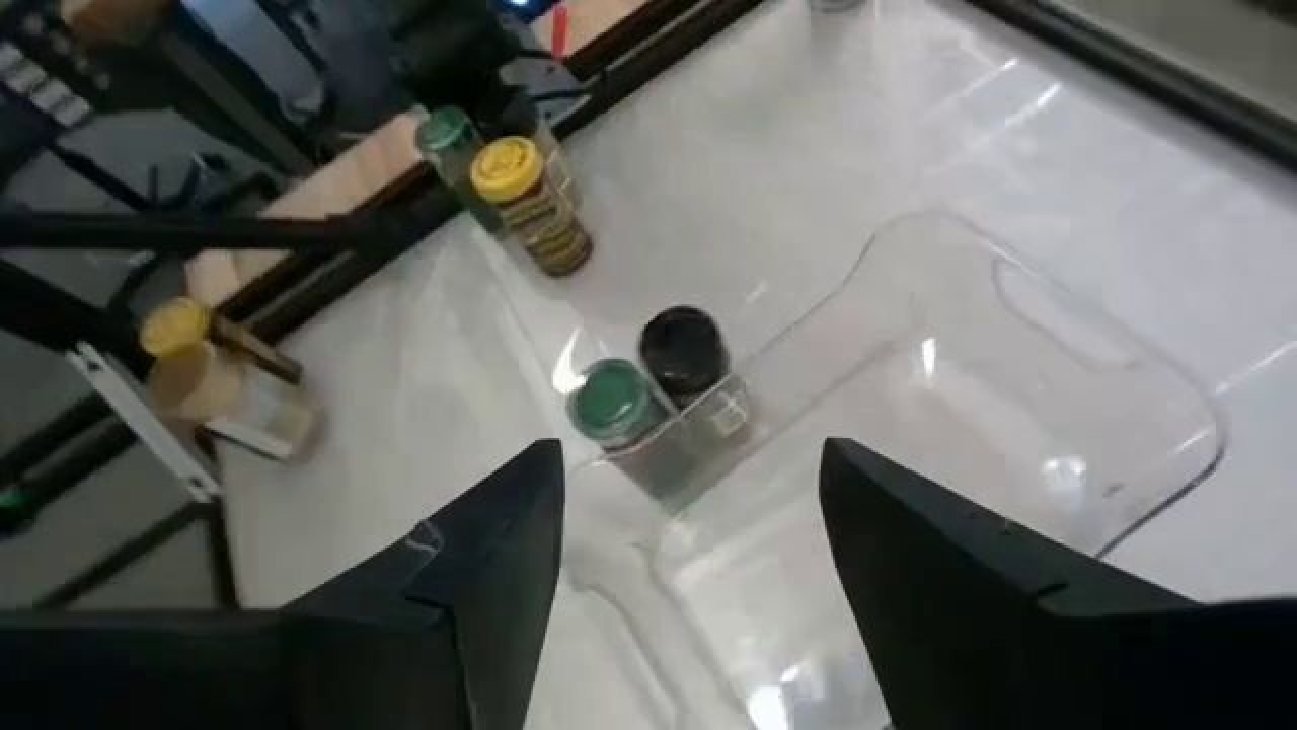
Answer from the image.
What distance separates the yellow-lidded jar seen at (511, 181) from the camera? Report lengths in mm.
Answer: 435 mm
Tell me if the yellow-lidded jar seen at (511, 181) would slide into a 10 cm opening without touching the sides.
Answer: yes
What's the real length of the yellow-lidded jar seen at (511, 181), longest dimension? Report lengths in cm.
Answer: 11.0 cm
